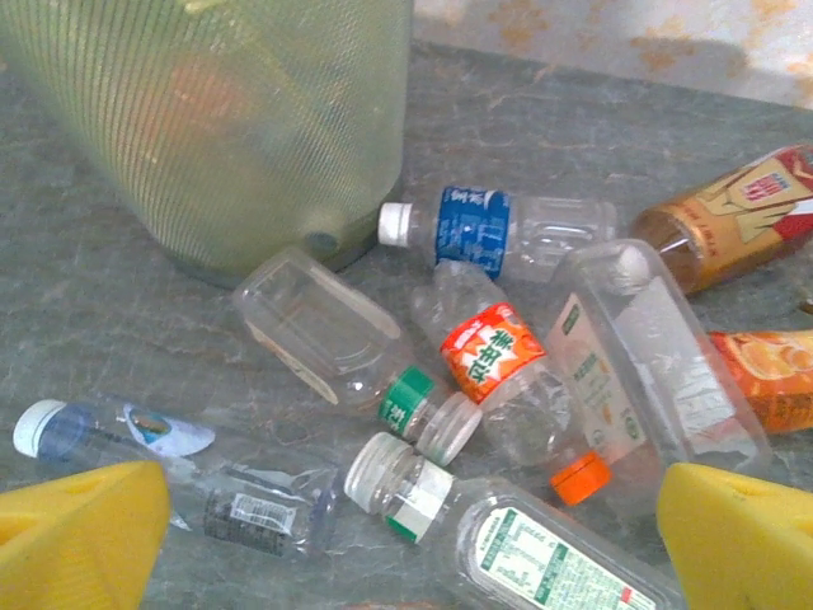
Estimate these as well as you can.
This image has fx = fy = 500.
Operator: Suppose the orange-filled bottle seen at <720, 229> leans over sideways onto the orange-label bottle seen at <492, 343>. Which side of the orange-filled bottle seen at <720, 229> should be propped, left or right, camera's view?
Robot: left
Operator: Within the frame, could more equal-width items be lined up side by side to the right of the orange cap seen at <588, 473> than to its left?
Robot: no
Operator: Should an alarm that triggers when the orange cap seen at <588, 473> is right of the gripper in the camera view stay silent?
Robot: no
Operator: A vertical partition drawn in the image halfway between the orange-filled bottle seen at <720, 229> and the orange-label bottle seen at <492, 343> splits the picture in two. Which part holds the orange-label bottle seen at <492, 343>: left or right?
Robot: left
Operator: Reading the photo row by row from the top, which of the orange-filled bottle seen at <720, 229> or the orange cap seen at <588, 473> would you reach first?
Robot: the orange-filled bottle
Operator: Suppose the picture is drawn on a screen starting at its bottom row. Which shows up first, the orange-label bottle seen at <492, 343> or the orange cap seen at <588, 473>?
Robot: the orange cap
